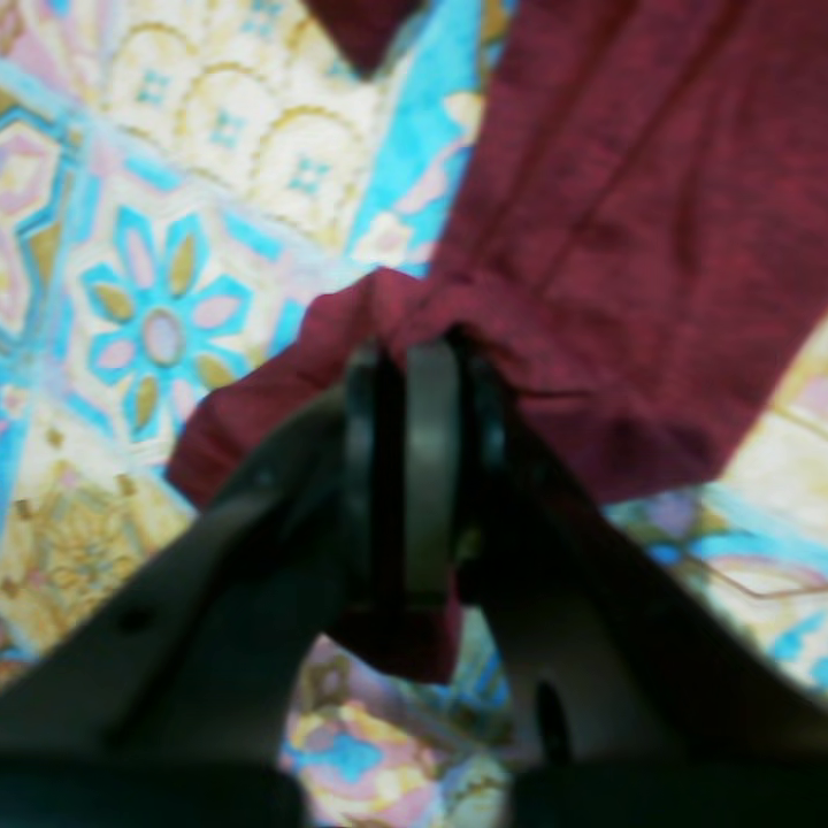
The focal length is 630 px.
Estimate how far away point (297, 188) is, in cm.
15.8
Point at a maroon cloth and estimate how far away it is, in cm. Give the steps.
Position in the image: (715, 136)
Edges: (475, 150), (773, 387)
Size in the image = sqrt((773 - 475)**2 + (387 - 150)**2) = 381 px
Actual size ~ 7.7 cm
Depth = focal length * actual size / size in the image = 630 * 7.7 / 381 = 12.7 cm
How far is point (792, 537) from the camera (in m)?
0.122
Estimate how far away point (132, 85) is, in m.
0.176
